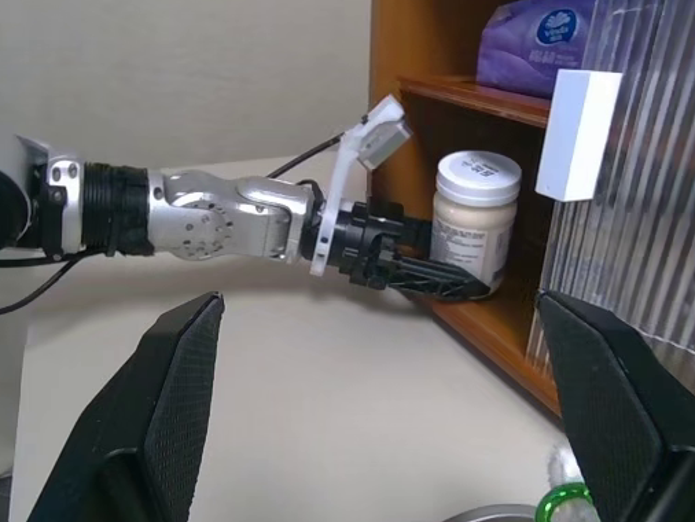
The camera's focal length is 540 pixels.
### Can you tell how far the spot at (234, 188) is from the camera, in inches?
14.5 inches.

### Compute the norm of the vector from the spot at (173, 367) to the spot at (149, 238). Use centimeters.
Looks like 29.1 centimeters.

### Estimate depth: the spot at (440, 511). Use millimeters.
Close to 256 millimeters.

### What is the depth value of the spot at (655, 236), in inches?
The spot at (655, 236) sits about 9.4 inches away.

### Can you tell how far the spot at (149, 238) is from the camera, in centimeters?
35.0 centimeters, roughly.

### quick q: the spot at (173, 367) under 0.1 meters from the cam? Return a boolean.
True

